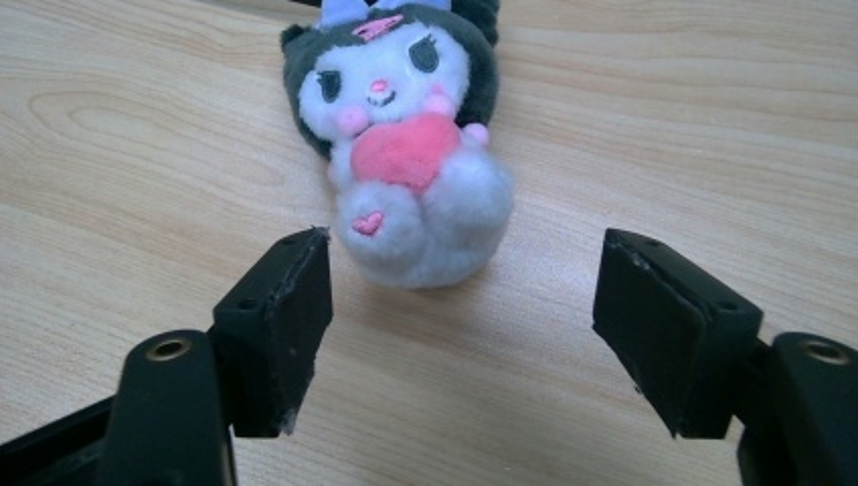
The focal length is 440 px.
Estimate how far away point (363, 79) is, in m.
0.135
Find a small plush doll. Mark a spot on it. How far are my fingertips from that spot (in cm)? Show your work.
Where the fingertips would meet: at (463, 268), depth ≈ 11.2 cm
Small plush doll: at (411, 152), depth ≈ 11.6 cm
Ahead = object depth − fingertip depth = 11.6 − 11.2 = 0.4 cm
Right of the fingertips ≈ -1.3 cm
Down from the fingertips ≈ -3.0 cm
Straight-line distance = √(ahead² + right² + down²) = √(0.4² + (-1.3)² + (-3.0)²) = 3.3 cm
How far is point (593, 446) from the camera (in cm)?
13.5
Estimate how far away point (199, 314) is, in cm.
15.3
